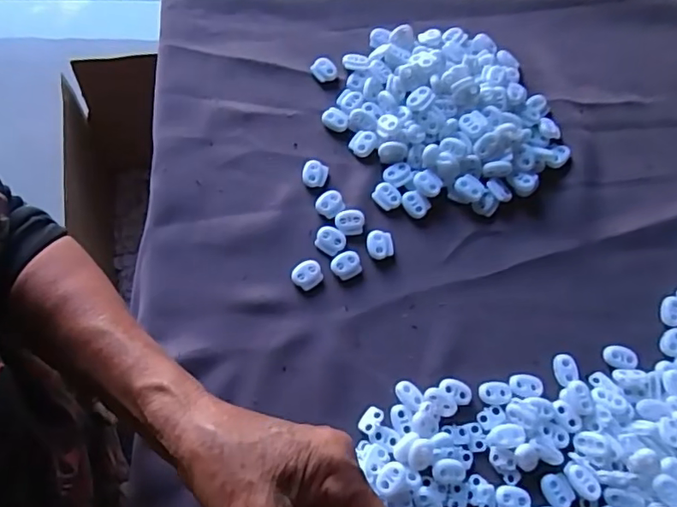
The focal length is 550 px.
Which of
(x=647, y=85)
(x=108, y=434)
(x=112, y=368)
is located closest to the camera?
(x=112, y=368)

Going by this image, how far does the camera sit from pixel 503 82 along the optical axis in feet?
1.55

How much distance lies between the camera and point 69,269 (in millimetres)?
303

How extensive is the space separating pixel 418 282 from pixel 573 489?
0.542ft

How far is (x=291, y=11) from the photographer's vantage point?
48.2cm

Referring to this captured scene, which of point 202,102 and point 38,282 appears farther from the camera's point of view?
point 202,102

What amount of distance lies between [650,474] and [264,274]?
282 millimetres

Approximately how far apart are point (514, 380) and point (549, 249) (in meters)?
0.11

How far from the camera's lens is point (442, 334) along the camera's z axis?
416 mm

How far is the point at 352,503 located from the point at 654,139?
1.347ft

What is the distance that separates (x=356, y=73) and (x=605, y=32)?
0.769 ft

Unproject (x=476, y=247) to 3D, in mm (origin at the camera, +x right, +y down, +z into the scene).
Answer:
(102, -5, 442)

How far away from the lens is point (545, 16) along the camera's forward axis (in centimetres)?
52.1

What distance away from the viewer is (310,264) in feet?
1.34

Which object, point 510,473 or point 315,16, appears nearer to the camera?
point 510,473

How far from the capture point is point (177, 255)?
40.0 centimetres

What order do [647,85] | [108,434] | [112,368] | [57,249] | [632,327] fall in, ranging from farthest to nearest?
[647,85] > [632,327] > [108,434] > [57,249] > [112,368]

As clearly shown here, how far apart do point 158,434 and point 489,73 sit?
1.240 ft

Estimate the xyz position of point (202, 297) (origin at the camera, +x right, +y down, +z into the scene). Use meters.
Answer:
(-0.100, 0.032, 0.393)

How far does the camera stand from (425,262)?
1.413 ft

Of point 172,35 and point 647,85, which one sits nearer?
point 172,35

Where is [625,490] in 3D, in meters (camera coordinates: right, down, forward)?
(0.181, 0.153, 0.392)

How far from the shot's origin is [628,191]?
47.9cm
